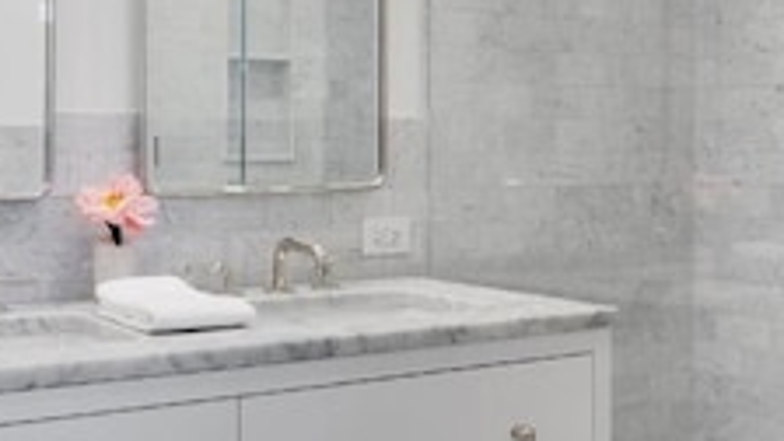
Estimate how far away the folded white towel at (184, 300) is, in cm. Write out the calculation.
Edges: (96, 306), (254, 307)
True span: about 26.7 cm
Span in the image = sqrt((254 - 96)^2 + (307 - 306)^2) = 158 px
Focal length: about 1070 px
Distance = focal length * true span / span in the image = 1070 * 26.7 / 158 = 180.8 cm
